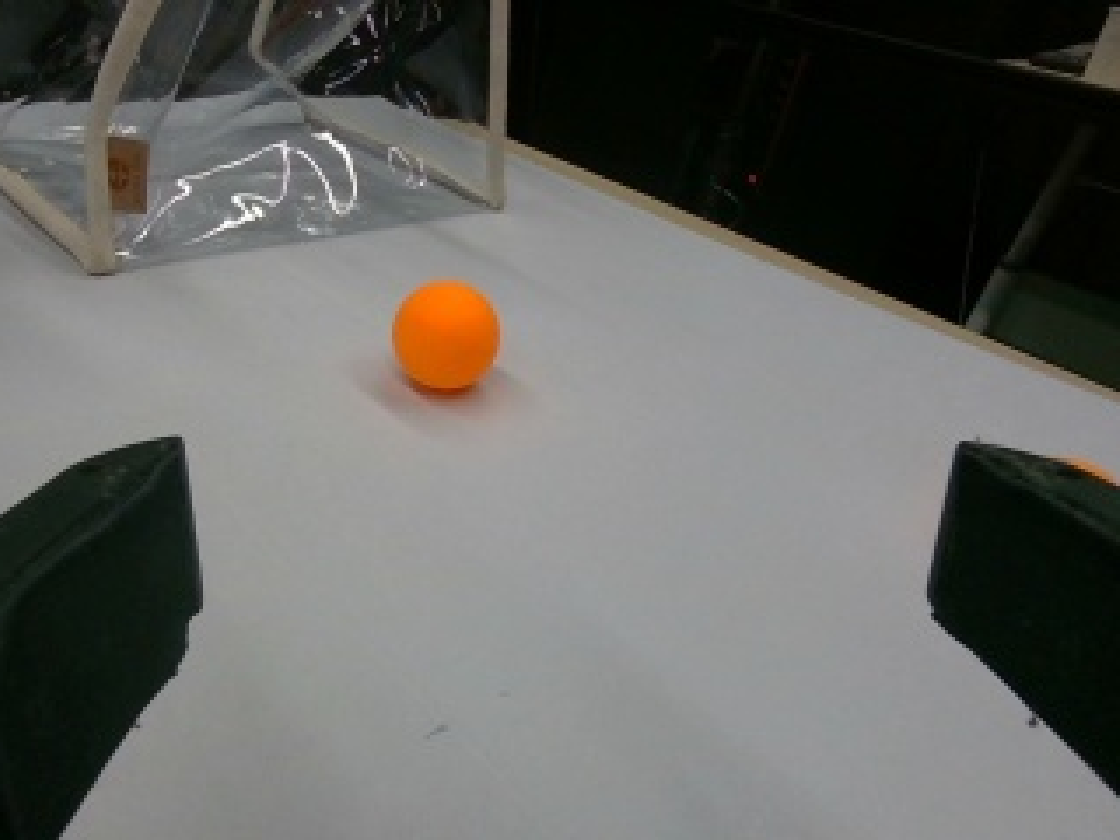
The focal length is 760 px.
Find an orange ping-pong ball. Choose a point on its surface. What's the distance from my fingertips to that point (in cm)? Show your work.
Where the fingertips would meet: pixel (559, 463), depth ≈ 11.2 cm
Orange ping-pong ball: pixel (446, 323), depth ≈ 27.0 cm
Ahead = object depth − fingertip depth = 27.0 − 11.2 = 15.8 cm
Right of the fingertips ≈ -2.8 cm
Down from the fingertips ≈ -4.0 cm
Straight-line distance = √(ahead² + right² + down²) = √(15.8² + (-2.8)² + (-4.0)²) = 16.5 cm
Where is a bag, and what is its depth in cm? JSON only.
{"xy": [295, 155], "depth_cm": 50.8}
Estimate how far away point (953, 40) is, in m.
1.18
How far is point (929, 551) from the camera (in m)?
0.26
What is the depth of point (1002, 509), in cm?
8.1
